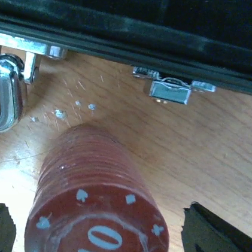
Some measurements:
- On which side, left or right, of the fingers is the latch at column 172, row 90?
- right
